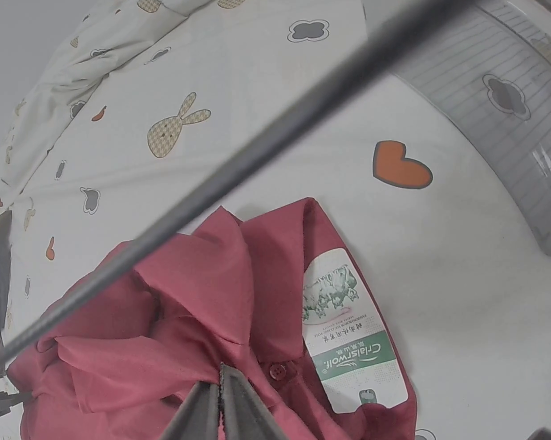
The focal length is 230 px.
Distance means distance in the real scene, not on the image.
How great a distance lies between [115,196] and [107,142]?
0.346ft

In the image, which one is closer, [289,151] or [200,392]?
[200,392]

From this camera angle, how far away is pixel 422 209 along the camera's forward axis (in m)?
0.144

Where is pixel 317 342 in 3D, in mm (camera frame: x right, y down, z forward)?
(29, 74, 132)

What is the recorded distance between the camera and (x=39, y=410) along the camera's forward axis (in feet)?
0.508

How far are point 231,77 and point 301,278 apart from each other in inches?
8.54

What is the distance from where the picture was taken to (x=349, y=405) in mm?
114

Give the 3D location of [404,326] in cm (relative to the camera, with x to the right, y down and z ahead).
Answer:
(8.0, 6.0, 12.4)

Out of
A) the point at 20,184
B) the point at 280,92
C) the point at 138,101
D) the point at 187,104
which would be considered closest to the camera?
the point at 280,92

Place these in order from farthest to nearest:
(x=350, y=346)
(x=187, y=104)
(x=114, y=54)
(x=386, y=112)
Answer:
1. (x=114, y=54)
2. (x=187, y=104)
3. (x=386, y=112)
4. (x=350, y=346)

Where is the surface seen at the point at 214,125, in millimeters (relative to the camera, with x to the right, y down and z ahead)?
(-56, -93, 214)

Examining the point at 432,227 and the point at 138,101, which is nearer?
the point at 432,227

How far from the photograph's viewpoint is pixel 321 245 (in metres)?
0.142

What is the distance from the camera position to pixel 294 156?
0.179 m

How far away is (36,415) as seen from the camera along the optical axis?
5.91 inches

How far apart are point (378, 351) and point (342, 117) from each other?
0.537 ft

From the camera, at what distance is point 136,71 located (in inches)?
12.05

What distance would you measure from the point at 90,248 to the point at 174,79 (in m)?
0.245

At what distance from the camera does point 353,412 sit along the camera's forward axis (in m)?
0.112

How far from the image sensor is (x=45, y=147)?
375 millimetres

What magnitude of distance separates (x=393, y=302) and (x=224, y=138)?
0.185 metres

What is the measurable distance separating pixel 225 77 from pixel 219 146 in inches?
3.63

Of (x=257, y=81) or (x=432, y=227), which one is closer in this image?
(x=432, y=227)
